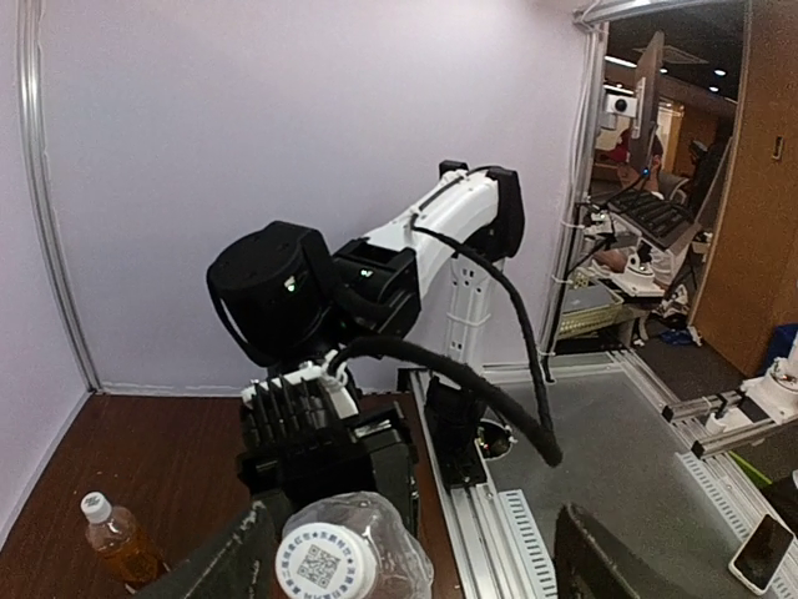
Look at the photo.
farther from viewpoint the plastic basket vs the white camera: plastic basket
